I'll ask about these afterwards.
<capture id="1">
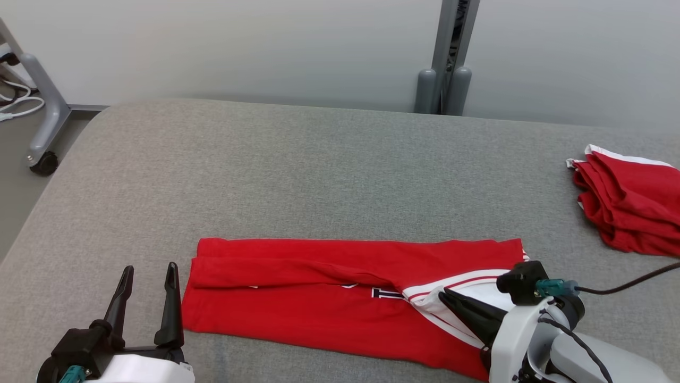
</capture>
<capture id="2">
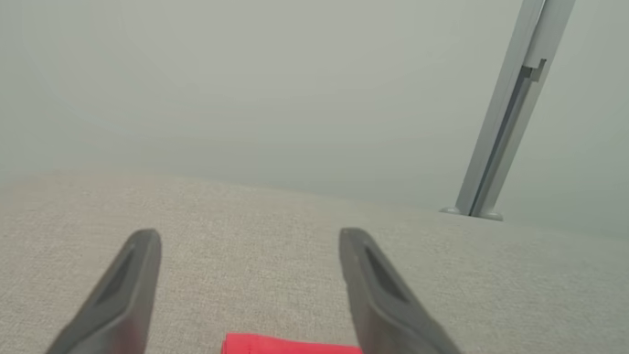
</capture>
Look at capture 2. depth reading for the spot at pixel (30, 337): 9 inches
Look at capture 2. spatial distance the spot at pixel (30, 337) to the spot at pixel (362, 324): 9 inches
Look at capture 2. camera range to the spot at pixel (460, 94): 29 inches
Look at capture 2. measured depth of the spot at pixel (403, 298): 3 inches
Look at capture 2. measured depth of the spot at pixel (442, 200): 32 inches
